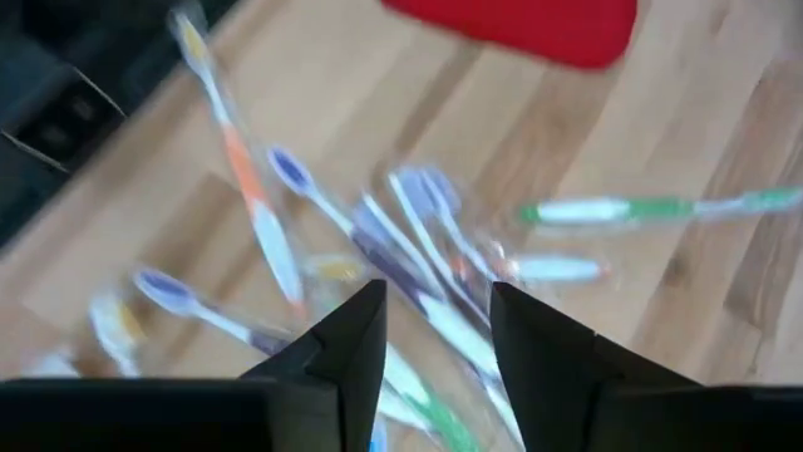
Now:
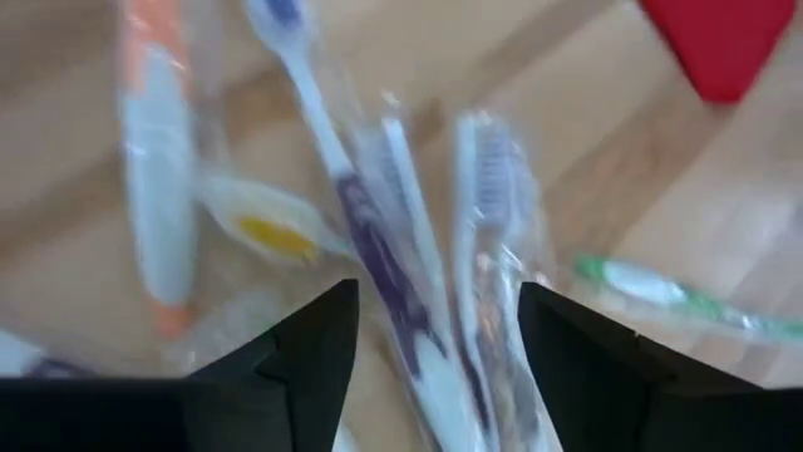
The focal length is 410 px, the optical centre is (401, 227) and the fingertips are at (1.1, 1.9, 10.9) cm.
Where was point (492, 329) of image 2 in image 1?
[463, 271]
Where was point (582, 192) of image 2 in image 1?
[506, 169]
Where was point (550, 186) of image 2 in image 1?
[477, 177]
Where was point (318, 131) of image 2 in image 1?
[336, 219]
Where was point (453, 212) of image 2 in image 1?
[408, 220]
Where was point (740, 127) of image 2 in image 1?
[630, 79]
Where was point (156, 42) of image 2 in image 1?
[255, 197]
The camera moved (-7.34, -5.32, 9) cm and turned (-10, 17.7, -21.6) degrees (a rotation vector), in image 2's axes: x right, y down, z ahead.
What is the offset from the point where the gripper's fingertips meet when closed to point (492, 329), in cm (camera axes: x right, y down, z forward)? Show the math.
Match in image 1: (463, 271)
Lens distortion: small
Corrected for the turn = (463, 271) rotated by (10, -17.7, 21.6) degrees = (331, 196)
Disparity in x = 331 - 492 = -161 px
Pixels from centre = 331 - 401 = -70 px
Depth = (focal length × move right - pixels from centre × move ahead) / disparity = (410 × (-7.34) - (-70) × 9) / (-161) = (-3009.4 - (-630)) / (-161) = -2379.4 / (-161) = 14.8 cm
Right of the camera = (x - centre x) × depth / focal length = (492 - 401) × 14.8 / 410 = 3.3 cm
Down from the camera = (y - centre y) × depth / focal length = (329 - 227) × 14.8 / 410 = 3.7 cm
From the fingertips = (right, down, depth) - fingertips = (3.3, 3.7, 14.8) - (1.1, 1.9, 10.9) = (2.2, 1.8, 3.9) cm
Between the fingers? no
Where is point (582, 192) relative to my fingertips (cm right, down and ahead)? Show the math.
Match in image 1: (506, 169)
Lens distortion: small
Corrected for the turn = (506, 169) rotated by (10, -17.7, 21.6) degrees = (408, 118)
Disparity in x = 408 - 582 = -174 px
Pixels from centre = 408 - 401 = 7 px
Depth = (focal length × move right - pixels from centre × move ahead) / disparity = (410 × (-7.34) - 7 × 9) / (-174) = (-3009.4 - 63) / (-174) = -3072.4 / (-174) = 17.7 cm
Right of the camera = (x - centre x) × depth / focal length = (582 - 401) × 17.7 / 410 = 7.8 cm
Down from the camera = (y - centre y) × depth / focal length = (192 - 227) × 17.7 / 410 = -1.5 cm
From the fingertips = (right, down, depth) - fingertips = (7.8, -1.5, 17.7) - (1.1, 1.9, 10.9) = (6.7, -3.4, 6.8) cm
Between the fingers? no
